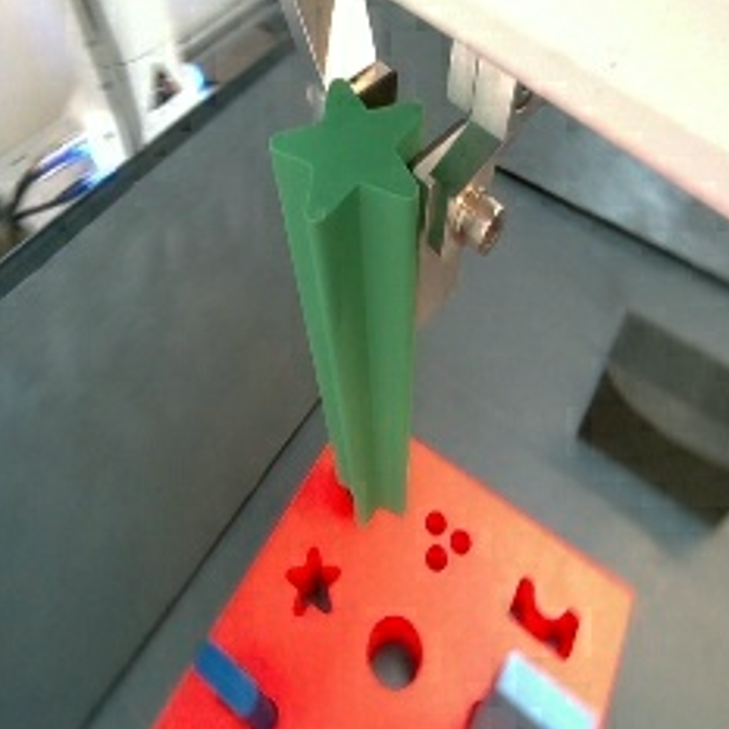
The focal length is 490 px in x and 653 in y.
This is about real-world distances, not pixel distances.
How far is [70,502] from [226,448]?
119 mm

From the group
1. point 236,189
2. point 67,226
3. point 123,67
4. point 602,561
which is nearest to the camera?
point 67,226

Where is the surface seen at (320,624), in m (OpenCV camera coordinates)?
(-0.030, 0.132, 0.331)

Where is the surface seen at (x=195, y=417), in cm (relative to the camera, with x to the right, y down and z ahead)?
(-13.9, 3.3, 40.0)

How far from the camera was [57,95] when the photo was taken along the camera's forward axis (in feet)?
2.518

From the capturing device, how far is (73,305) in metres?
0.349

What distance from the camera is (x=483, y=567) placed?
0.345 meters

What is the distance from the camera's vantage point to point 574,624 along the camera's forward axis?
33.1 cm

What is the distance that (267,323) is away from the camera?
441mm

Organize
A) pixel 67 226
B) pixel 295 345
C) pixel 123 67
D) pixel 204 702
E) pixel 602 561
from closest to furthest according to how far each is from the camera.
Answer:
pixel 204 702 → pixel 67 226 → pixel 602 561 → pixel 295 345 → pixel 123 67

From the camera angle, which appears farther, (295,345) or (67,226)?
(295,345)

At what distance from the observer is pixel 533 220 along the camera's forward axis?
589mm

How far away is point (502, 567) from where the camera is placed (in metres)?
0.345

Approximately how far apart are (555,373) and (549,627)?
0.675 feet

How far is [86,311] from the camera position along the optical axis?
1.163ft

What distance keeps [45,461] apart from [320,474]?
195 mm

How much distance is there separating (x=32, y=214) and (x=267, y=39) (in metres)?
0.503

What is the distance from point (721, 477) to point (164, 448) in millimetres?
430

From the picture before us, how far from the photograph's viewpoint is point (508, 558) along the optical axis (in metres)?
0.348

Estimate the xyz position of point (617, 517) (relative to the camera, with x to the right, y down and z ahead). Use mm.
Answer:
(213, 97, 413)

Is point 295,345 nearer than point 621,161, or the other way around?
point 295,345

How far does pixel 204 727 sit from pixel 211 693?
1.5cm
